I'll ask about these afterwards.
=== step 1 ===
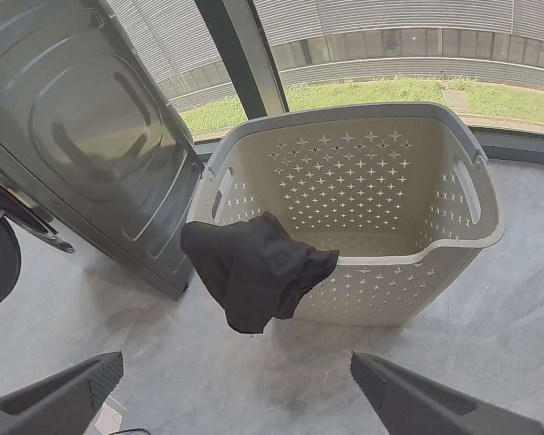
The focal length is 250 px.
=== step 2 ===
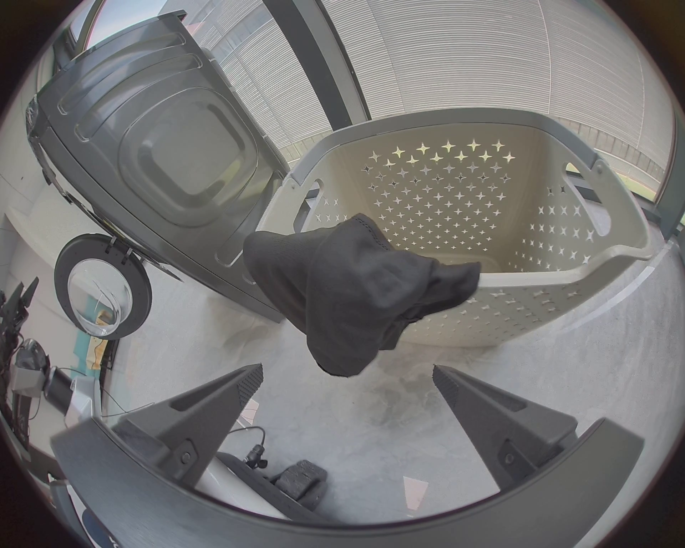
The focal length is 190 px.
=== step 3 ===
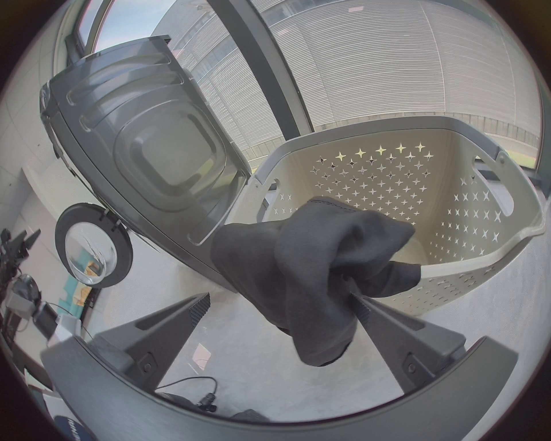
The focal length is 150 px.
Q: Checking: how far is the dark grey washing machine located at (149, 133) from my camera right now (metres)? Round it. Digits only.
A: 0.25
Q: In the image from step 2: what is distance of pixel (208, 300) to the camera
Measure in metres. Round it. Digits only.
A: 0.78
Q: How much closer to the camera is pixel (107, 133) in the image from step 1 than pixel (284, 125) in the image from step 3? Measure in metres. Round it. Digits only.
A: 0.07
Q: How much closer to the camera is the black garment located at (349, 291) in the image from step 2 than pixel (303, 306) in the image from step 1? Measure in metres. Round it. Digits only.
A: 0.34
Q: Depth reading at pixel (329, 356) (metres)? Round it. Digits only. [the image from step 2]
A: 0.16
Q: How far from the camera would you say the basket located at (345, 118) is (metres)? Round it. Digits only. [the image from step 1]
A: 0.39
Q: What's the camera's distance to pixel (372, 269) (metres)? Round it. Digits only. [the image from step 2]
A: 0.11
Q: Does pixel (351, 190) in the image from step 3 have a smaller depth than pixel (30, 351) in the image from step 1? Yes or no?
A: yes
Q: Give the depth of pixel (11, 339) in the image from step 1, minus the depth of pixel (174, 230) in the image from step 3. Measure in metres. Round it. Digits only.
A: 0.39
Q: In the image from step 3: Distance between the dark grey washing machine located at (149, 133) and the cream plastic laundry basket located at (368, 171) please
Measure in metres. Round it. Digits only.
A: 0.49
